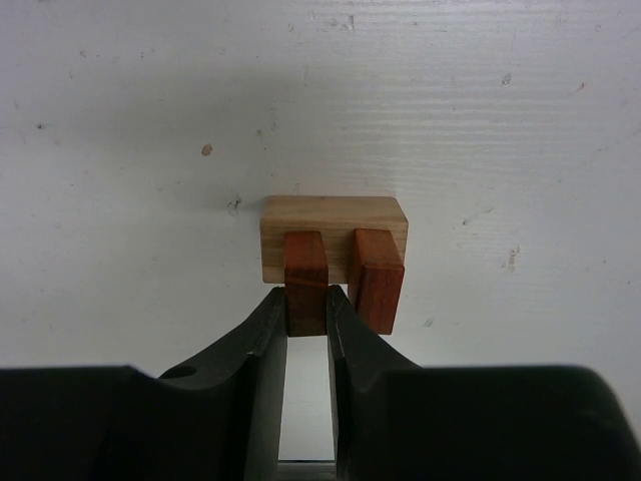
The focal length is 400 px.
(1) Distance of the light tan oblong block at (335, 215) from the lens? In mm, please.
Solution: I'd estimate 161 mm.
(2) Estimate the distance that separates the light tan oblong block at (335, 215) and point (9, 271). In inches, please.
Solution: Looks like 6.6 in.
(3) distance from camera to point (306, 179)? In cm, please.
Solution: It's roughly 17.9 cm from the lens.
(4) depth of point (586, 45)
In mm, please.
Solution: It's 157 mm away.
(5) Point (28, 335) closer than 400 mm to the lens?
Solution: yes
